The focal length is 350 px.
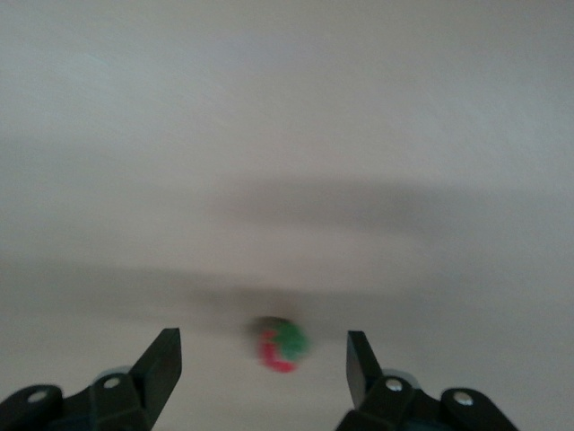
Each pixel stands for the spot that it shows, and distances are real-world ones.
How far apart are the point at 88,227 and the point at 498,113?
27.2cm

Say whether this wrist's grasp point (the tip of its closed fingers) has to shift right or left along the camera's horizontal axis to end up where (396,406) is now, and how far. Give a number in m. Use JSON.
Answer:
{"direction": "right", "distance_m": 0.042}

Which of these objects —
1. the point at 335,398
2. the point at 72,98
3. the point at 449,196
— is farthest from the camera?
the point at 335,398

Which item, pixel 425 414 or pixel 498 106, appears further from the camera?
pixel 498 106

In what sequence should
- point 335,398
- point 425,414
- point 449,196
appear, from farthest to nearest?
point 335,398 → point 449,196 → point 425,414

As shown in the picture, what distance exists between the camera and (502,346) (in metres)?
0.258

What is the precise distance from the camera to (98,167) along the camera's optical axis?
212mm

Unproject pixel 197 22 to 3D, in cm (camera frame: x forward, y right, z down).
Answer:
(19.8, -5.3, -11.1)

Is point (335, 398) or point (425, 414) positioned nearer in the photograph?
point (425, 414)

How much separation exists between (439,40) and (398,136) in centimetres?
6.1

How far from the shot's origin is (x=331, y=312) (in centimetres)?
24.3

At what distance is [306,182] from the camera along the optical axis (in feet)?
0.729

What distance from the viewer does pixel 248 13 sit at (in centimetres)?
19.9

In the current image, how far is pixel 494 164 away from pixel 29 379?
13.77 inches

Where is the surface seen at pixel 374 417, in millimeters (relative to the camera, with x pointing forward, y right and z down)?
(90, 22, 52)

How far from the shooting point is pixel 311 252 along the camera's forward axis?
0.233 meters

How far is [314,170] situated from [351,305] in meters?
0.098

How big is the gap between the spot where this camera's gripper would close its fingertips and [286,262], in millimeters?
76

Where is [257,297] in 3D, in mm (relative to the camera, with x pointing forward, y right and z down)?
(237, -21, 55)

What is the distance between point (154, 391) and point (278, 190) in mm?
133

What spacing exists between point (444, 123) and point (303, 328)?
0.165 meters

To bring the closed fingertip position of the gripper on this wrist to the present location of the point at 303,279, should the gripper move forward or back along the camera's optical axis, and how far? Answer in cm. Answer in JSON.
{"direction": "forward", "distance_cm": 7.3}

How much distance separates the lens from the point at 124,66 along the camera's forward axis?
0.658 ft

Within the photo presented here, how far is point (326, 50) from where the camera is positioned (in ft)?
0.674

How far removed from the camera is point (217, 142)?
21.3cm

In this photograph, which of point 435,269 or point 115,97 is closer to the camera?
point 115,97

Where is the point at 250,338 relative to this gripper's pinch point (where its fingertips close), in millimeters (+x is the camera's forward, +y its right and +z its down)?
(80, -16, 26)
